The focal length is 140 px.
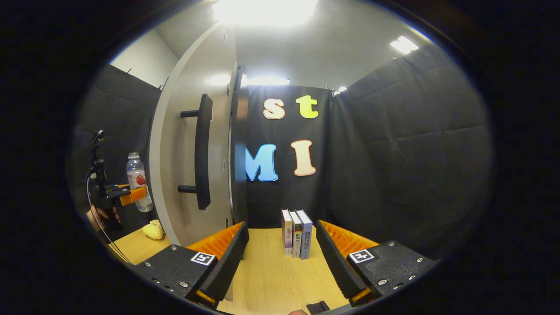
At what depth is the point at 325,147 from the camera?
1.07m

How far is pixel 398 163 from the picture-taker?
503 mm

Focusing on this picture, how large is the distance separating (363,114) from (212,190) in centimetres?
92.8

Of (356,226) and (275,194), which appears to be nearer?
(356,226)

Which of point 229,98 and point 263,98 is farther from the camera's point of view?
point 263,98

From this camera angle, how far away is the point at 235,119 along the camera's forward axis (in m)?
0.46

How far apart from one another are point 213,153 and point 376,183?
0.77 metres

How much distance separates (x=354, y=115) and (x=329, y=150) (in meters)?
0.38

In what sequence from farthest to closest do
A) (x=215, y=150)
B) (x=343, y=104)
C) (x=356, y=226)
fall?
(x=343, y=104) → (x=356, y=226) → (x=215, y=150)

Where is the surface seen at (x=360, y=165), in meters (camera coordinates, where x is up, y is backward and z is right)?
(-0.032, -0.756, 0.488)

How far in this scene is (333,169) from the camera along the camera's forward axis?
100.2 centimetres

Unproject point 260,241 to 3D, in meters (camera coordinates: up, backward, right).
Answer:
(-0.531, -0.675, -0.115)

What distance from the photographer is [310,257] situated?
0.52m

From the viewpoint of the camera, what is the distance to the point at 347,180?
847 millimetres

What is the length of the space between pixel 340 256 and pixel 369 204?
29.86 inches

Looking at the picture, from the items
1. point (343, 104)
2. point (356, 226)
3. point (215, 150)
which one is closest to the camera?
point (215, 150)

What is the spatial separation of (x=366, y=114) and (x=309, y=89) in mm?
698

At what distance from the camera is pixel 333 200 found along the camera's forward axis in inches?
37.09

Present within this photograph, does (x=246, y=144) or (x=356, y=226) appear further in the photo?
(x=246, y=144)

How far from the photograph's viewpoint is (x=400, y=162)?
496 millimetres

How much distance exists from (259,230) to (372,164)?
0.84 meters

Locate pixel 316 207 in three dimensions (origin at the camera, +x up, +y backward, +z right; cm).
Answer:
(-41.4, -100.6, 27.7)

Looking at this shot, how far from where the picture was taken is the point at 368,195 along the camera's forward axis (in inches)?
26.11
